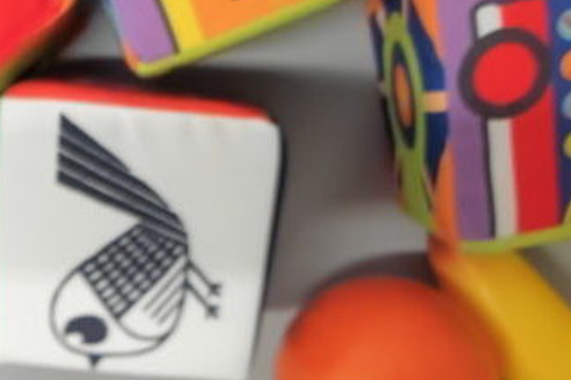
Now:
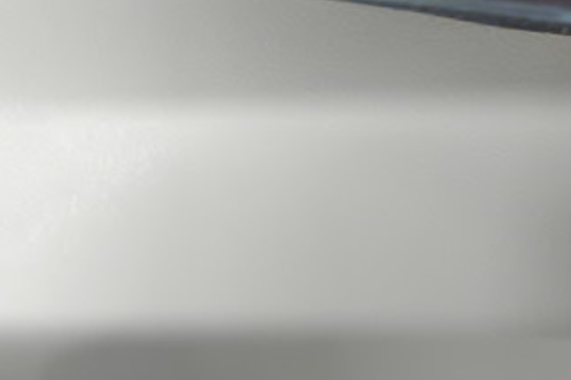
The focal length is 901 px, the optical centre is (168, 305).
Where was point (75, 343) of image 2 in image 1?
out of view
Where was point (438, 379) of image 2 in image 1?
out of view
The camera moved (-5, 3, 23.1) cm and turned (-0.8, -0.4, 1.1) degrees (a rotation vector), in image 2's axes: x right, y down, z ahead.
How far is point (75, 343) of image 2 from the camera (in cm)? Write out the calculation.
Match in image 1: out of view, so can't triangulate
Depth by eye ≈ 12.2 cm
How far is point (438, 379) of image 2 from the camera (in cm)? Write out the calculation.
Match in image 1: out of view, so can't triangulate
Depth by eye ≈ 12.3 cm
